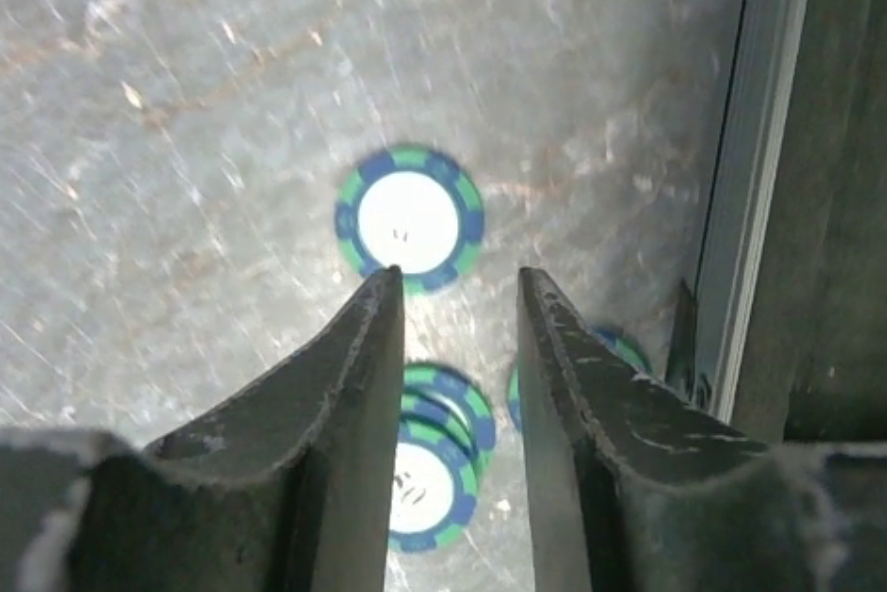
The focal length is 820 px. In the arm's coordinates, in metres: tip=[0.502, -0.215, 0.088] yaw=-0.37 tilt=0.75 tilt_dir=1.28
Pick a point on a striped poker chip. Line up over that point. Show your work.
Striped poker chip: pixel (409, 210)
Going straight down, the gripper lands at: (480, 220)
Gap right in the image ≈ -0.019 m
Gap up in the image ≈ 0.002 m
Image right, in the arm's axes = (cos(yaw), sin(yaw)) = (cos(-0.37), sin(-0.37)) = (0.932, -0.362)
Image up, in the arm's axes = (-sin(yaw), cos(yaw)) = (0.362, 0.932)
Move = gap right × image right + gap up × image up = -0.019 × (0.932, -0.362) + 0.002 × (0.362, 0.932) = (-0.017, 0.009) m
Goal = tip + move = (0.502, -0.215) + (-0.017, 0.009) = (0.485, -0.206) m
Distance to move = √((-0.017)² + 0.009²) = 0.019 m
Lined up to begin with (within 0.02 m)? 0.019 < 0.02, so yes
